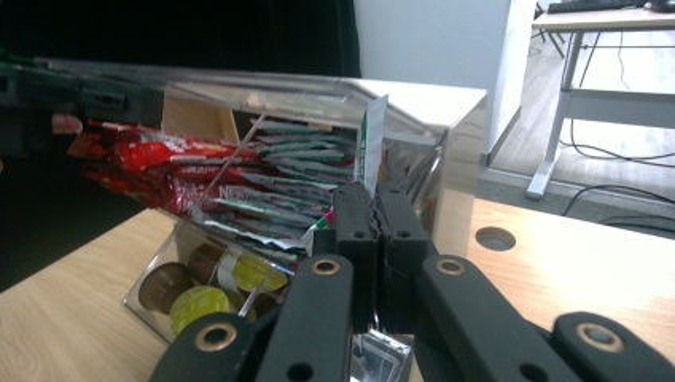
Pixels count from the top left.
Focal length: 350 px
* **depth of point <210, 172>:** 22.1 centimetres.
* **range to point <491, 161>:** 187.3 centimetres.
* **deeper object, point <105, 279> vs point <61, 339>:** Point <105, 279>.
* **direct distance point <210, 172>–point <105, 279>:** 37.4 centimetres.
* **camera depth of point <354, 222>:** 8.7 centimetres.
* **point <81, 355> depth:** 37.4 centimetres.
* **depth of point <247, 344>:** 5.3 centimetres.
